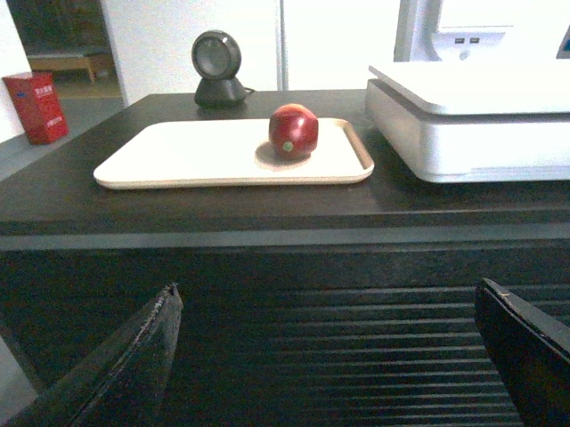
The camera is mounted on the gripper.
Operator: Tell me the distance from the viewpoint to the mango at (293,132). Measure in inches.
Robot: approx. 15.7 inches
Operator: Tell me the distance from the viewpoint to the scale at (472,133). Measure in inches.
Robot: approx. 12.1 inches
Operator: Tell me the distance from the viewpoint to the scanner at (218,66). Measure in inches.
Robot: approx. 26.7 inches
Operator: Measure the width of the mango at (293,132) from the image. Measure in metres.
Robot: approx. 0.057 metres
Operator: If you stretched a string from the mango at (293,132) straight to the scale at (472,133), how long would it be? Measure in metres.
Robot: approx. 0.181 metres
